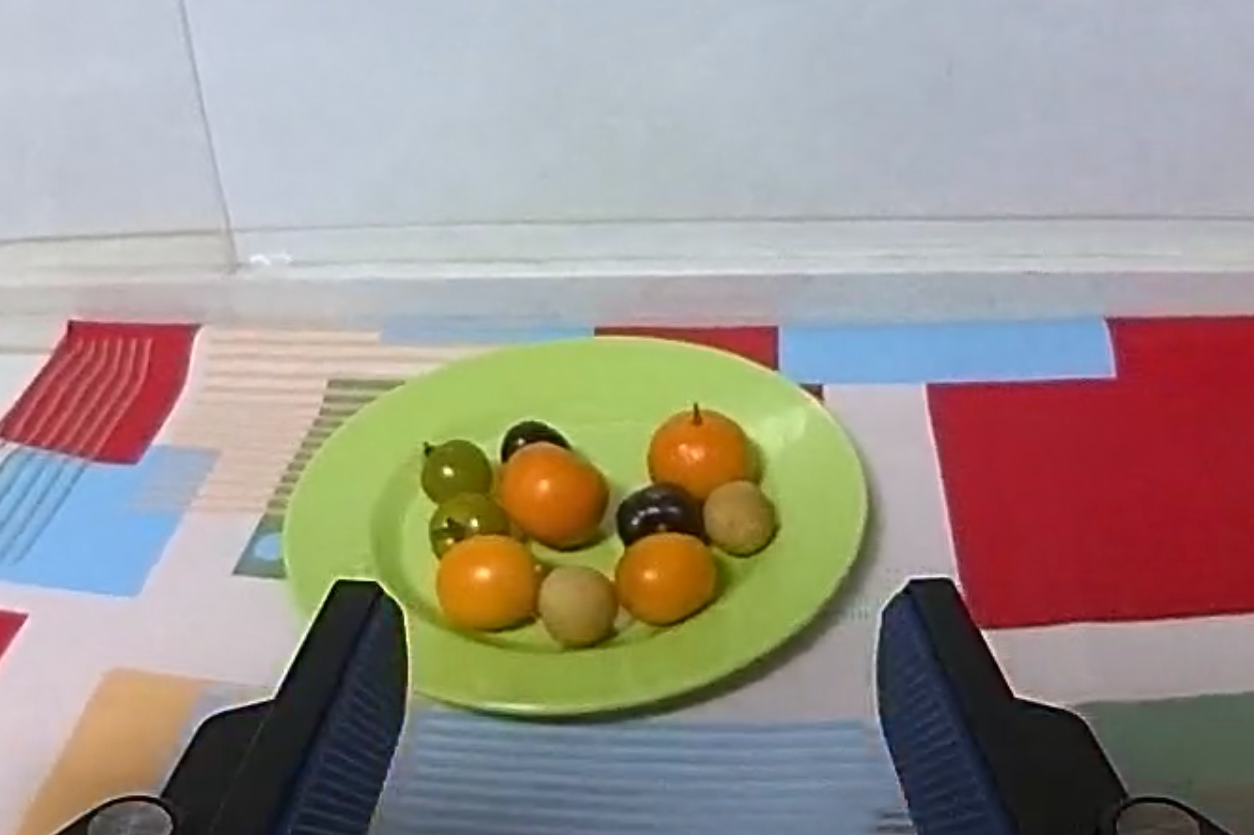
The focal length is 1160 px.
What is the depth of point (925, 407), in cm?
49.7
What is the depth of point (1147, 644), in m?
0.364
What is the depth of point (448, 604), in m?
0.385
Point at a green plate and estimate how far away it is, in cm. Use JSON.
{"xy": [358, 508], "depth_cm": 44.1}
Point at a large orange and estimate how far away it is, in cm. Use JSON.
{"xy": [555, 491], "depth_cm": 41.0}
